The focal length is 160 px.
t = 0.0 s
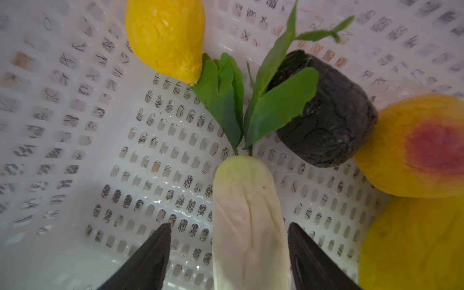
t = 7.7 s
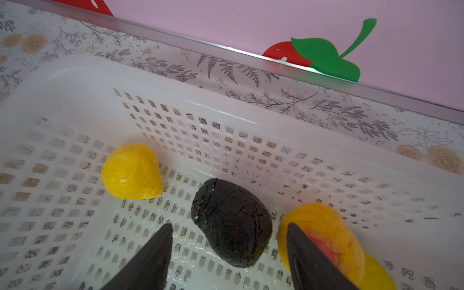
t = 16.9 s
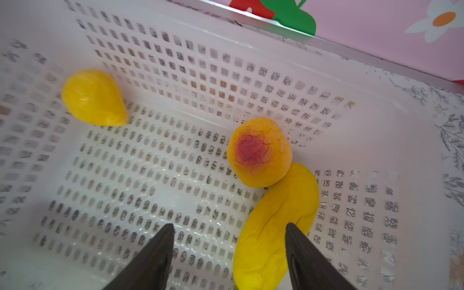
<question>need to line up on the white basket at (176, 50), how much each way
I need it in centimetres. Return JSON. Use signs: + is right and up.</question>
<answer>{"right_cm": -4.5, "up_cm": 9.0}</answer>
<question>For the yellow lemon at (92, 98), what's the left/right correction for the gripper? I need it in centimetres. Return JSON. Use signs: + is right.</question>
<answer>{"right_cm": -13.0}</answer>
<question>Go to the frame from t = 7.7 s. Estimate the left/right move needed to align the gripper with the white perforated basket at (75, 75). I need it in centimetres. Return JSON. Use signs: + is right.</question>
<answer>{"right_cm": -11.3}</answer>
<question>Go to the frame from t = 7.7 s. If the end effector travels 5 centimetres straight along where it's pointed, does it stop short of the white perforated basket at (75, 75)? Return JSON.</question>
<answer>{"estimate": true}</answer>
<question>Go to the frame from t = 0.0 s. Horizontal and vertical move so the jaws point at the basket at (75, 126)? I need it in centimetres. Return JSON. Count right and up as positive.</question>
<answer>{"right_cm": -10.1, "up_cm": 4.7}</answer>
